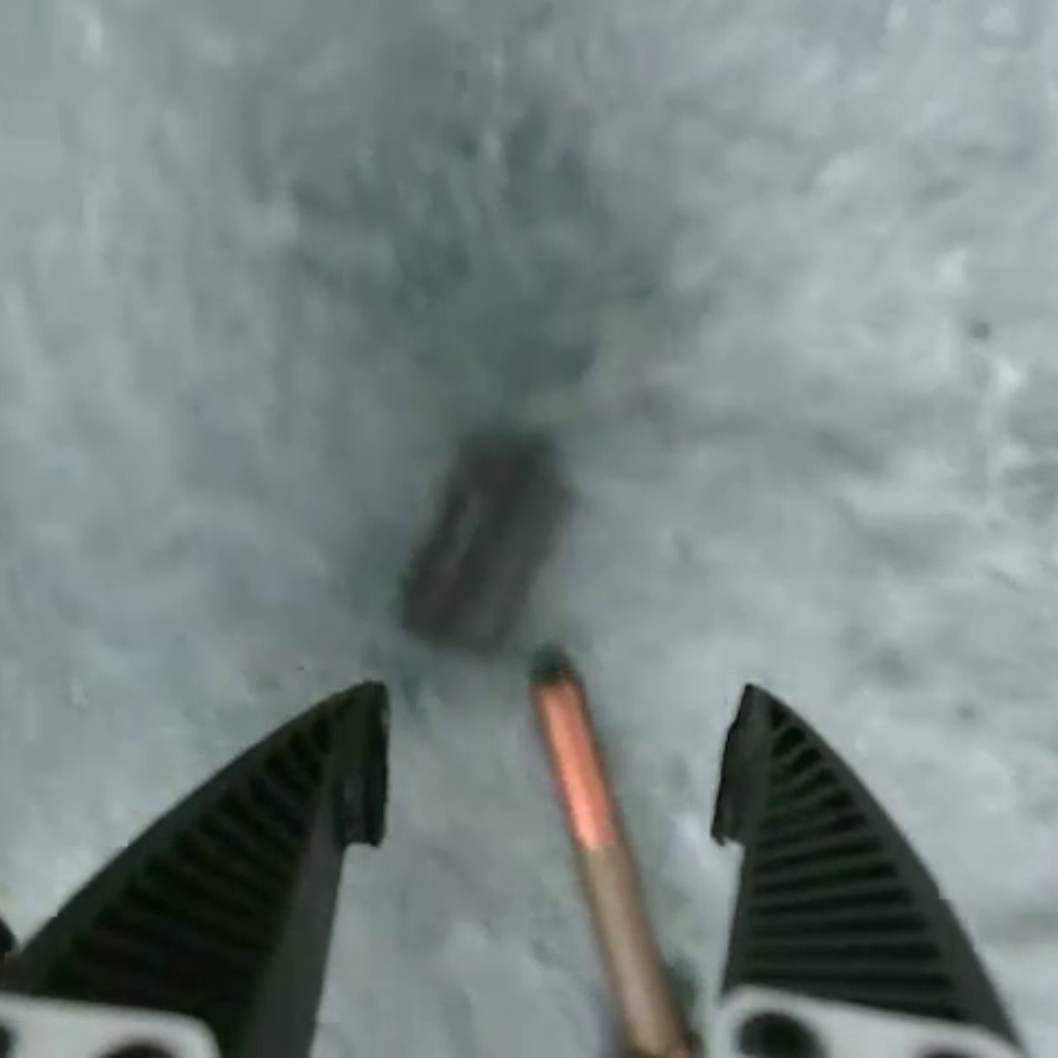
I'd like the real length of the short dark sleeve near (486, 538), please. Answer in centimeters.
4.1 centimeters

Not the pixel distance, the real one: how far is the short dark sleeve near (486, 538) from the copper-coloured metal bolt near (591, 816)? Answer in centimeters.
5.2 centimeters

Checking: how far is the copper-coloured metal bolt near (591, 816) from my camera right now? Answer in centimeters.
17.1 centimeters

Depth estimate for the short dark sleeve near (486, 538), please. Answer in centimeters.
16.5 centimeters

